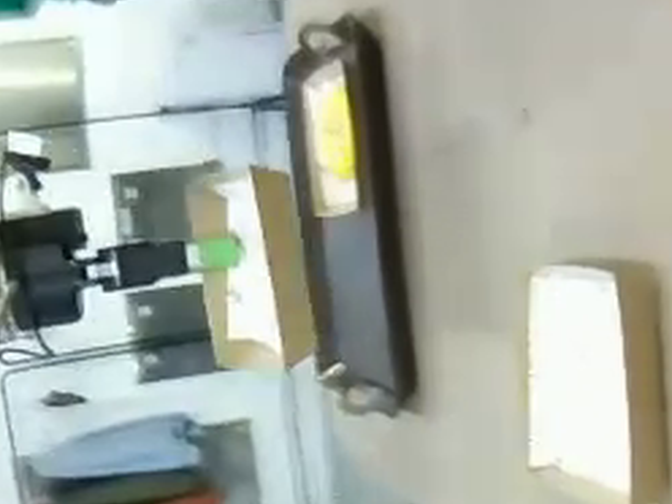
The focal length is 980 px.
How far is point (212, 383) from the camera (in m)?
4.42
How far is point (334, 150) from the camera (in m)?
0.92
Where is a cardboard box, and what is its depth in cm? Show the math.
Position in the image: (261, 307)
Edge pixels: (234, 170), (271, 368)
Size in the image = √((271 − 234)² + (368 − 170)²) = 201 px
Real size ≈ 14.1 cm
Distance from the camera = focal length × real size / size in the image = 980 × 14.1 / 201 = 68.7 cm
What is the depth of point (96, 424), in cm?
428.3
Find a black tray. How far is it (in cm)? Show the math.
Position in the image: (369, 266)
Edge pixels: (328, 24), (369, 410)
Size in the image = √((369 − 328)² + (410 − 24)²) = 388 px
Real size ≈ 40.0 cm
Distance from the camera = focal length × real size / size in the image = 980 × 40.0 / 388 = 101.0 cm
